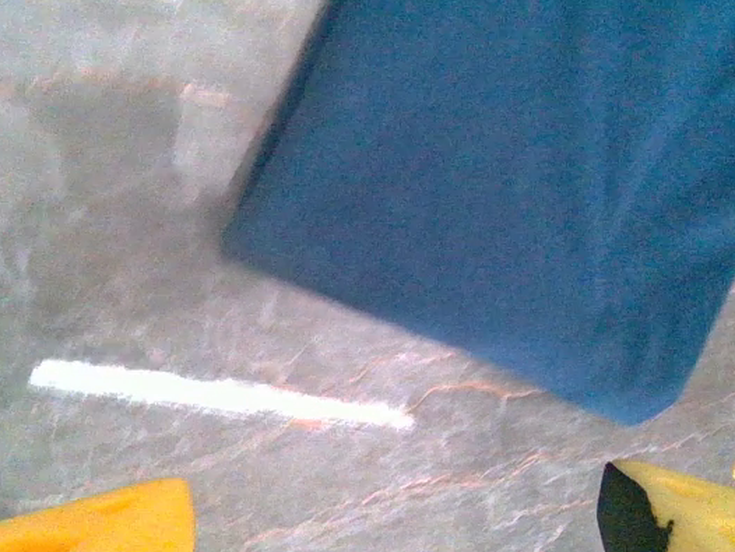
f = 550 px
Could you estimate how far pixel x=175, y=380 is from the camera?

Approximately 0.169 m

how far away is pixel x=306, y=134 from the camera in this shot

Approximately 0.159 m

Checking: how far is pixel x=210, y=248 from my camera right now?

Approximately 0.164 m

Could you tell me how far apart pixel x=320, y=499 and pixel x=486, y=175 really are?

Approximately 0.131 m

Roughly how far is pixel x=210, y=248 from pixel x=175, y=380 in the actual scene?

Approximately 0.043 m

Which has the larger distance to the camera, pixel x=486, y=175 or pixel x=683, y=164?

Pixel x=683, y=164

At what distance from the camera does pixel x=320, y=499 appear?

Approximately 0.202 m

Judging from the image, how far is pixel x=306, y=134 from pixel x=365, y=189?

Approximately 0.025 m

